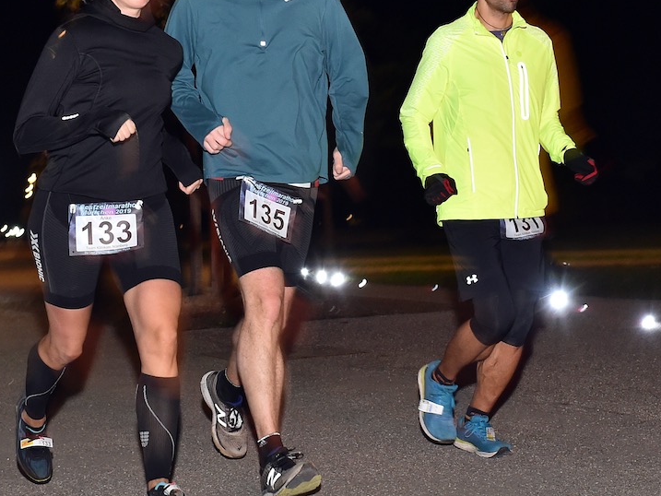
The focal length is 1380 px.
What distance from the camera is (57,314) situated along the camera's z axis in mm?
5434

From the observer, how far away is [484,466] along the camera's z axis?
6140 millimetres

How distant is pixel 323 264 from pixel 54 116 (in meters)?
17.6

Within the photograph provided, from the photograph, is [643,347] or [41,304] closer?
[643,347]

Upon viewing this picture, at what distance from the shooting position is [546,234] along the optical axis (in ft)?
21.3

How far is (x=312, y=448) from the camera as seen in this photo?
6683 mm

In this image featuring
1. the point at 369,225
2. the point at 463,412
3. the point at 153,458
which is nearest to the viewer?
the point at 153,458

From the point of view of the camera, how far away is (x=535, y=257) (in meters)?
6.30

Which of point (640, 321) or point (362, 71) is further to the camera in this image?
point (640, 321)

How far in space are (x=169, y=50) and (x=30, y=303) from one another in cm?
1249

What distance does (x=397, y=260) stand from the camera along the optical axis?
93.0 feet

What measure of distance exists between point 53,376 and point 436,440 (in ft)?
6.22

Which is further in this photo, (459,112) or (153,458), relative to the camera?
(459,112)

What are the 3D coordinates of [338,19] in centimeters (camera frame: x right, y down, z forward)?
(4, -97, 584)

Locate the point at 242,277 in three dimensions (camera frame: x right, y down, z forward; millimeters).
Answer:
(-355, 117, 5600)

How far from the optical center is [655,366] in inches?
364

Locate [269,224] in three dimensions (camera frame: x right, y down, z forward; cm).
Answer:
(-25, -10, 559)

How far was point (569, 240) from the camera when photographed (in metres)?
39.5

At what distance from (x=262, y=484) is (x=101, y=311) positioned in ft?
32.5

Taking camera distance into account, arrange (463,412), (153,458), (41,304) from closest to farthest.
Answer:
(153,458) → (463,412) → (41,304)

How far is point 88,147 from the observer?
5.22 meters

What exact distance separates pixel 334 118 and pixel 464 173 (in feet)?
2.21

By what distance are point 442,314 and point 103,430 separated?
246 inches
